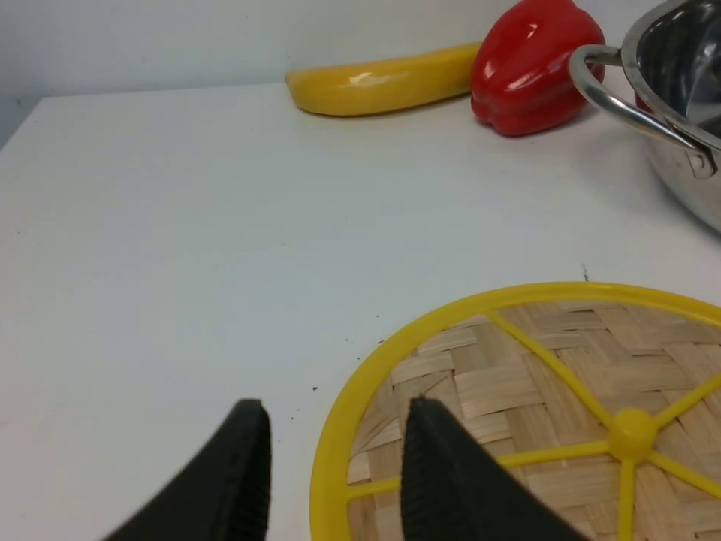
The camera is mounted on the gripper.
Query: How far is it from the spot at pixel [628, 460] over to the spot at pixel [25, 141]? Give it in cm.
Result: about 45.2 centimetres
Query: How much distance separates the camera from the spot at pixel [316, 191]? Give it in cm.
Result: about 42.4 centimetres
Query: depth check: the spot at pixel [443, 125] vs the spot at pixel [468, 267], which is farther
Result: the spot at pixel [443, 125]
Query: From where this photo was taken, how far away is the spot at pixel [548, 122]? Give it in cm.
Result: about 45.1 centimetres
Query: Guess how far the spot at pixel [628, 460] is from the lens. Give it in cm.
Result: about 24.4 centimetres
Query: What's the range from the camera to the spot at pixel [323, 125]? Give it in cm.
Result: about 49.3 centimetres
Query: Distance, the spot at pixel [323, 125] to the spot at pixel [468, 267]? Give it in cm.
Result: about 18.8 centimetres
